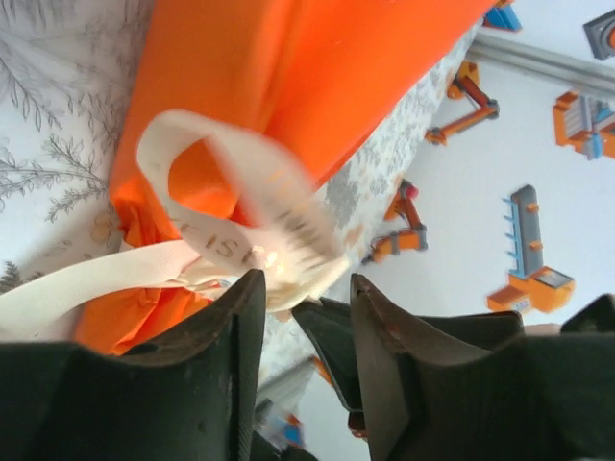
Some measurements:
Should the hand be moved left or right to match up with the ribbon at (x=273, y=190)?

left

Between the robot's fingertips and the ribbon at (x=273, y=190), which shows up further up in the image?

the ribbon at (x=273, y=190)

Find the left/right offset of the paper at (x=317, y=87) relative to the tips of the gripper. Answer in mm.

5 mm right

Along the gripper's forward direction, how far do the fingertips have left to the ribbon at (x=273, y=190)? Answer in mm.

29 mm

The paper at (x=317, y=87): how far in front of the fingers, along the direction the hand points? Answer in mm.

100 mm

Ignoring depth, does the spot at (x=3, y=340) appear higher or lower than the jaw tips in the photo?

lower

